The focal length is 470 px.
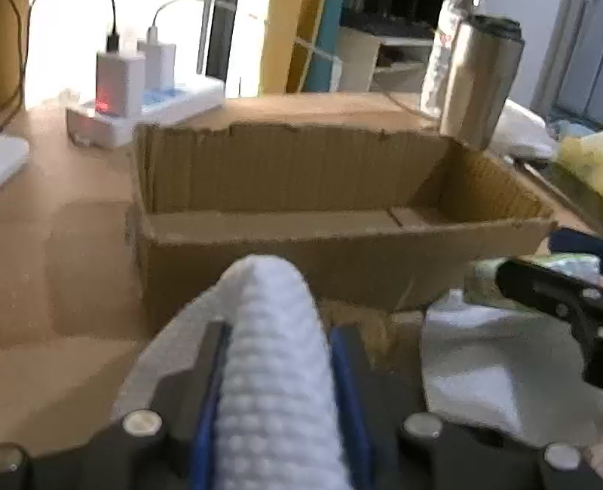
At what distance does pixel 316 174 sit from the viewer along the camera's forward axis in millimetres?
334

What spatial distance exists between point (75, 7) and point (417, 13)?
1481mm

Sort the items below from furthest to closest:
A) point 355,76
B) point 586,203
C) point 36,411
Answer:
point 355,76 → point 586,203 → point 36,411

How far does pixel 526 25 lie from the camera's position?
185.6 centimetres

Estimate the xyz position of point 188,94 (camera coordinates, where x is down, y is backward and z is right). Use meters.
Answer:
(-0.160, -0.464, -0.120)

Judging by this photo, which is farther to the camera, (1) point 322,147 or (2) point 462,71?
(2) point 462,71

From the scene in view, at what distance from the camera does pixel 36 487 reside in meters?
0.063

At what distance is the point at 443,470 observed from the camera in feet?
0.215

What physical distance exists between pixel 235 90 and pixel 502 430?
137.4 cm

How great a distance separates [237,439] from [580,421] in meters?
0.189

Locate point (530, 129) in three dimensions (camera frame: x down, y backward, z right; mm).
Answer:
(-150, -548, 306)

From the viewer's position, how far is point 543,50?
1883 millimetres

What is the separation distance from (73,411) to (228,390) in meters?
0.131

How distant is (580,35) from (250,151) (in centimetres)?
218.4

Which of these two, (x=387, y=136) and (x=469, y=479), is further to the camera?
(x=387, y=136)

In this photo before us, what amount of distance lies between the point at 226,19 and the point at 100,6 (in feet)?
2.703

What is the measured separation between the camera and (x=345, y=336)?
10.6 centimetres

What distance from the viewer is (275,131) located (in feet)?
1.003

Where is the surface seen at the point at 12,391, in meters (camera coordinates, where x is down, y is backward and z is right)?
(0.069, -0.174, -0.131)

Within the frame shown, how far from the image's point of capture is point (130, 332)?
22.5 cm

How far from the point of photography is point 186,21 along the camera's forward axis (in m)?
1.440

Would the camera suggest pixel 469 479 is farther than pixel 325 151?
No

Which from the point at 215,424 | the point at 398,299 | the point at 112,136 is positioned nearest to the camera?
the point at 215,424
